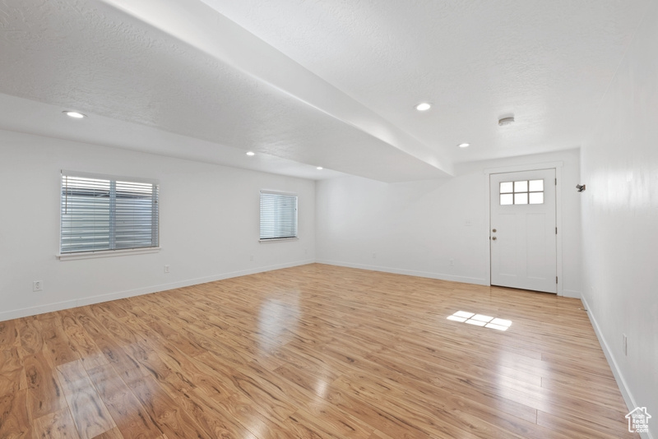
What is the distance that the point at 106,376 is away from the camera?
215 centimetres

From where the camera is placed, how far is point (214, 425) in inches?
64.3

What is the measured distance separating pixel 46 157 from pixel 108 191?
798 mm

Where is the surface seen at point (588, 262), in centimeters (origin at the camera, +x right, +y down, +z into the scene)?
(329, 55, 346)

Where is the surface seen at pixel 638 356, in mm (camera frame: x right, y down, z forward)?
(1817, 804, 1599)

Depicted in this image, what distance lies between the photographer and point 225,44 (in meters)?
1.52

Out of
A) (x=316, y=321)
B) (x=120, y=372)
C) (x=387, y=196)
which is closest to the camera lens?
(x=120, y=372)

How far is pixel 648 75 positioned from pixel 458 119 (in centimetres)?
159

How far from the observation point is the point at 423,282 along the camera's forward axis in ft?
17.7

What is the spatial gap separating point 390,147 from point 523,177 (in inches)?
124

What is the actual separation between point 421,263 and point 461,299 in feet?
5.68

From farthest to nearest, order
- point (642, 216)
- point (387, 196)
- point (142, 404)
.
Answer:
1. point (387, 196)
2. point (142, 404)
3. point (642, 216)

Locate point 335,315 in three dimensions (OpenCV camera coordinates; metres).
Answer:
(0.08, 1.25, 3.55)

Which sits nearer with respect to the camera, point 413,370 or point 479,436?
point 479,436

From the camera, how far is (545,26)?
60.8 inches

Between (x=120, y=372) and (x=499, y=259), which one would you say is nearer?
(x=120, y=372)

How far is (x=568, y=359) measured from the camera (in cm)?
239

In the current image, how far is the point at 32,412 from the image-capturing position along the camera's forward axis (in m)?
1.76

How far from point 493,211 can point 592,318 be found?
2312 mm

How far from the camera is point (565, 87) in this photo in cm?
226

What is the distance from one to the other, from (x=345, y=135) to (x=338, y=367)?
2.15m

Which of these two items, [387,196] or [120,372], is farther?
[387,196]

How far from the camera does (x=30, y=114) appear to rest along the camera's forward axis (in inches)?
114
